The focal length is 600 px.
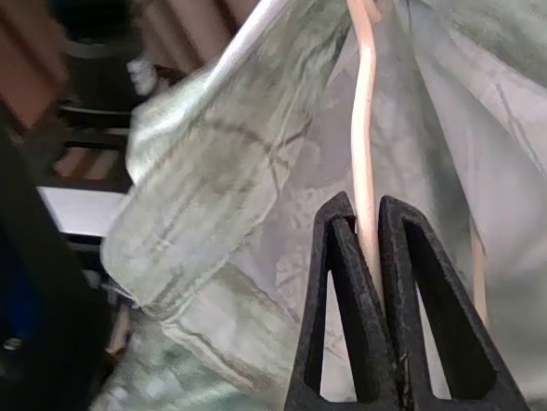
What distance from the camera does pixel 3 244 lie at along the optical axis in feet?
1.184

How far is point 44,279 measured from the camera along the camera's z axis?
39.5 centimetres

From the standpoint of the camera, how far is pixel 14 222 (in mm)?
360

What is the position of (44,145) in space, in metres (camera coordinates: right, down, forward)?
(-0.221, -0.057, 0.603)

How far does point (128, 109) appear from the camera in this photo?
0.592m

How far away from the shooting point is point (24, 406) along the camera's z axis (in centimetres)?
38.5

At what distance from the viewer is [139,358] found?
15.95 inches

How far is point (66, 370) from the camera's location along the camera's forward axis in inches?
16.80

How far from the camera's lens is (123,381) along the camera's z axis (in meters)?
0.400

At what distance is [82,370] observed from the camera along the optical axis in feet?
1.454

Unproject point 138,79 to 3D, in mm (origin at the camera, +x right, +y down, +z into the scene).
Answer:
(-127, -119, 586)
